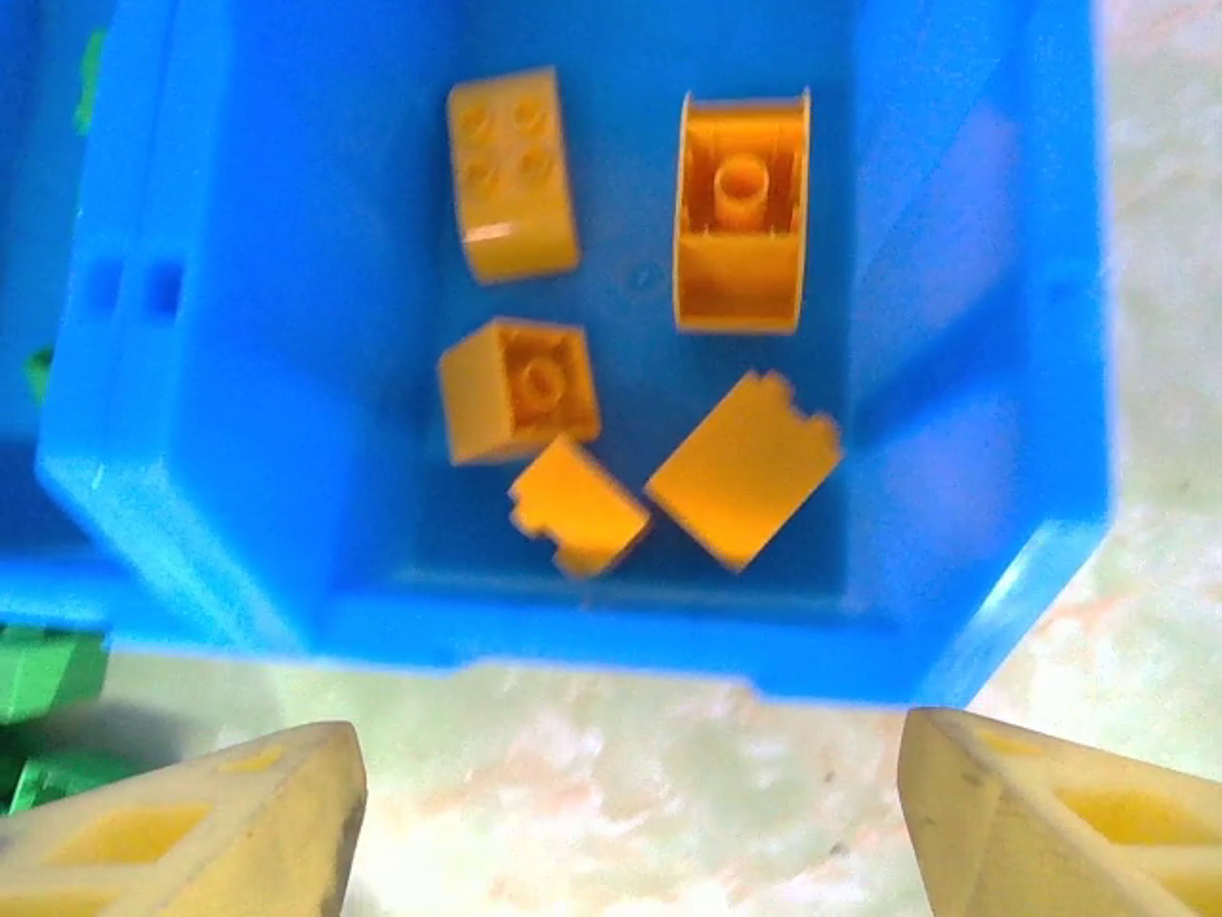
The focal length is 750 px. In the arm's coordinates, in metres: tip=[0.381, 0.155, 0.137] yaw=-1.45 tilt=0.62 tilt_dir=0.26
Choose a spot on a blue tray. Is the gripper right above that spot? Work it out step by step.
Blue tray: at (575, 633)
Where the gripper would land: (662, 684)
Error right in the image: about -0.019 m
Error up in the image: about 0.010 m
Image right, in the arm's axes = (cos(yaw), sin(yaw)) = (cos(-1.45), sin(-1.45)) = (0.121, -0.993)
Image up, in the arm's axes = (-sin(yaw), cos(yaw)) = (0.993, 0.121)
Move = error right * image right + error up * image up = -0.019 * (0.121, -0.993) + 0.010 * (0.993, 0.121) = (0.008, 0.020) m
New position = tip + move = (0.381, 0.155) + (0.008, 0.020) = (0.389, 0.175) m
Distance to move = sqrt(0.008^2 + 0.020^2) = 0.022 m
Lined up (within 0.02 m)? 0.022 >= 0.02, so no
